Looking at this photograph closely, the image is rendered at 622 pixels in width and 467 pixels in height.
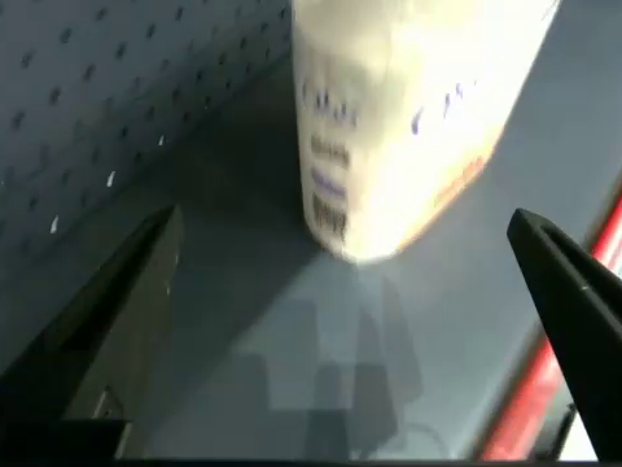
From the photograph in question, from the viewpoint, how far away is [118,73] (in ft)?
0.955

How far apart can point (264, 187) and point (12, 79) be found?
16.4cm

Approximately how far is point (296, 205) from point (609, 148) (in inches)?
8.83

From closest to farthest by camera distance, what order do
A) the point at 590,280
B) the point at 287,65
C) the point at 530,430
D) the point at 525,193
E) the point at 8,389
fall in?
the point at 8,389 → the point at 590,280 → the point at 530,430 → the point at 525,193 → the point at 287,65

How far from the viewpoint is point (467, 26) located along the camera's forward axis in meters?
0.143

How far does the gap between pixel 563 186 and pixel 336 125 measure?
7.60 inches

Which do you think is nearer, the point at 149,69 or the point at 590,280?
the point at 590,280

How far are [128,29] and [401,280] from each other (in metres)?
0.240

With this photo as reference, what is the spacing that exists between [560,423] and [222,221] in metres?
0.246

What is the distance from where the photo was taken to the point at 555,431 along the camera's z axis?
0.234 metres

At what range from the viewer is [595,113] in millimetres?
316

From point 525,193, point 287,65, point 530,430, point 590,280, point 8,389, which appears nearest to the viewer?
point 8,389

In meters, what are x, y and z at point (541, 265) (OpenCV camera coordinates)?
(0.058, 0.008, 0.107)

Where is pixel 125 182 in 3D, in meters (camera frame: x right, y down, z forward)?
(-0.144, -0.040, 0.332)

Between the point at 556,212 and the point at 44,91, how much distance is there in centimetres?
33.0

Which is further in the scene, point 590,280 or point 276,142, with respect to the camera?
point 276,142

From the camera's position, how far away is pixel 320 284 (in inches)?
10.72

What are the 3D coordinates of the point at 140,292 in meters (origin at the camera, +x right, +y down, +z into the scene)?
(-0.038, 0.013, 0.095)

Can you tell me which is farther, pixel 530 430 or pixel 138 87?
pixel 138 87

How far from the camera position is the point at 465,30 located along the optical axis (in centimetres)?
14.3

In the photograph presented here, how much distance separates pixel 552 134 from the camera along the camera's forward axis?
0.310 m

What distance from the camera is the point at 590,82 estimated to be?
1.096 feet

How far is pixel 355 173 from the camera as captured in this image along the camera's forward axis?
19.6cm
